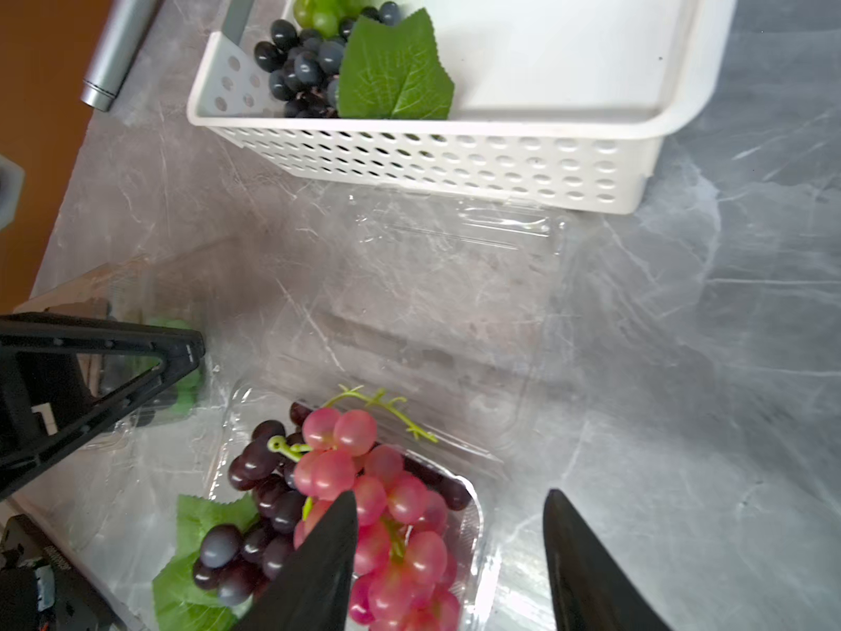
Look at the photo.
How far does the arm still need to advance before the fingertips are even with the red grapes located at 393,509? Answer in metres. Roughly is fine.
0.04 metres
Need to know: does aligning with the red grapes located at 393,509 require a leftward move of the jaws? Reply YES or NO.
YES
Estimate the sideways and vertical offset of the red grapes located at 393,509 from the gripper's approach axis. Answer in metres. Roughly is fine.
left by 0.03 metres, then down by 0.06 metres
